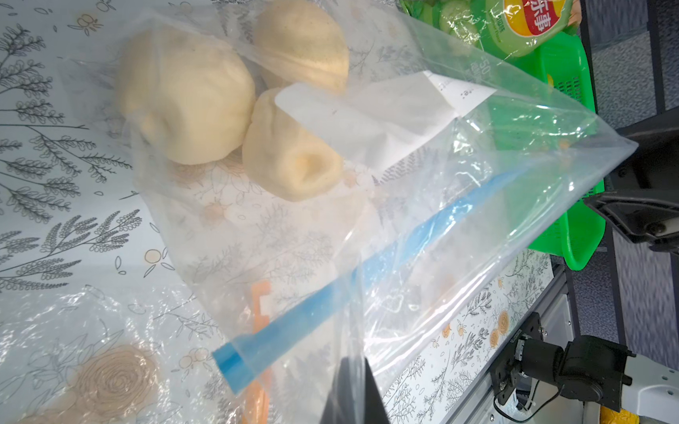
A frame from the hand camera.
- Along the viewing direction, how far away is the pale cream pear at [188, 98]?
- approx. 148 millimeters
- How far from the pale cream pear at [188, 98] is the spot at pixel [197, 200]?
- approx. 79 millimeters
- distance camera the spot at pixel [81, 84]
- approx. 177 millimeters
- How far is the spot at pixel [81, 84] located from the spot at pixel [628, 274]?
- approx. 922 millimeters
- Find the real distance, not the image one, between the spot at pixel [246, 203] and the spot at pixel [597, 63].
- approx. 745 millimeters
